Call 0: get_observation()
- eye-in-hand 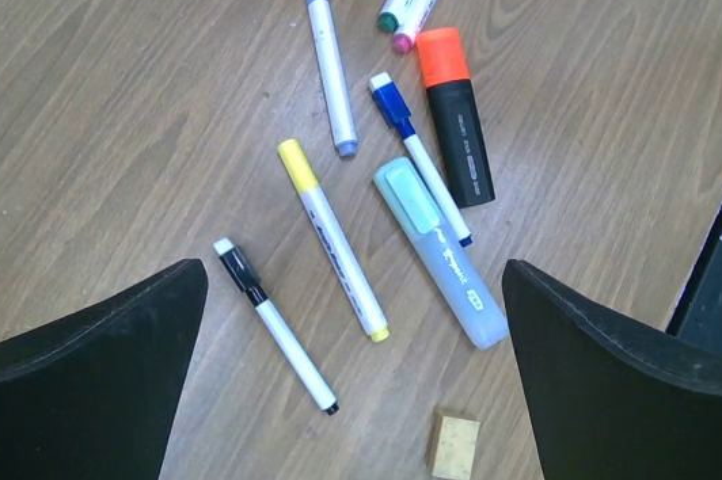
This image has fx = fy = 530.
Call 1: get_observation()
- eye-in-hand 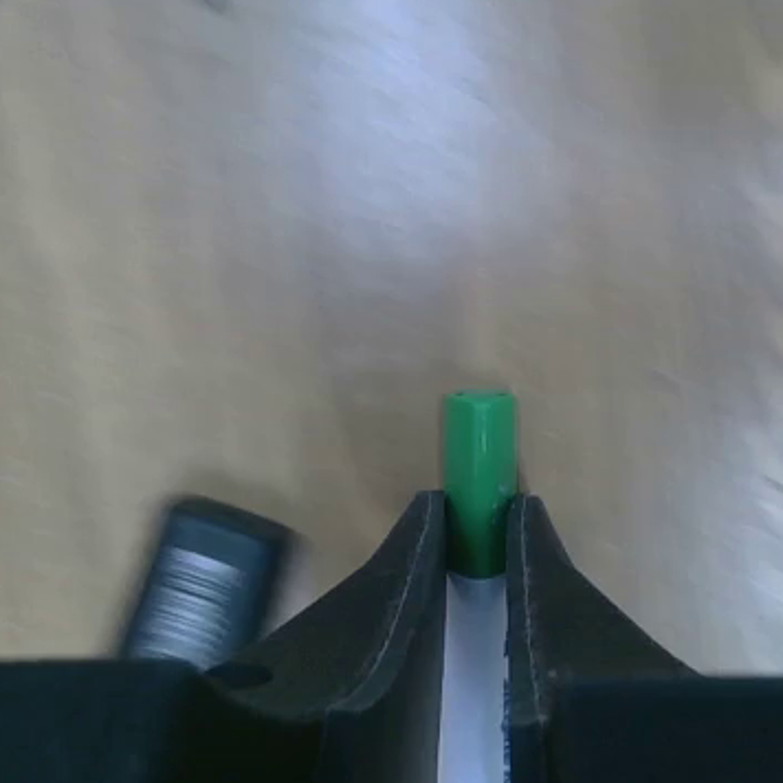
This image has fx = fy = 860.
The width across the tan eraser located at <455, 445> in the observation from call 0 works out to 0.025 m.
